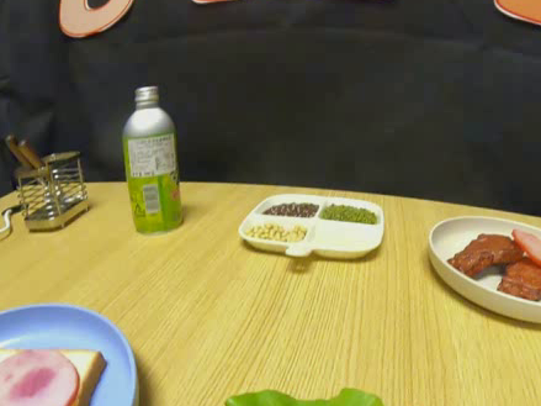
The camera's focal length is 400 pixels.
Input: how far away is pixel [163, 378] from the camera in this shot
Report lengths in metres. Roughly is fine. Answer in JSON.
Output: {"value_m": 0.23}
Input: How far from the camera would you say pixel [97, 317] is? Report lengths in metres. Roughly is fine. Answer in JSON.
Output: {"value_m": 0.24}
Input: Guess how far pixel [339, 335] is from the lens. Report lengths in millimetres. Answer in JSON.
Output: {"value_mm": 268}
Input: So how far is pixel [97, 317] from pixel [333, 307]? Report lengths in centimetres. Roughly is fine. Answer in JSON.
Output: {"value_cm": 18}
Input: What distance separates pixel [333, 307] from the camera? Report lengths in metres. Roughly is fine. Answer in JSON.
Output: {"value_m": 0.31}
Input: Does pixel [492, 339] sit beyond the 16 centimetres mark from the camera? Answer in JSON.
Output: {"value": true}
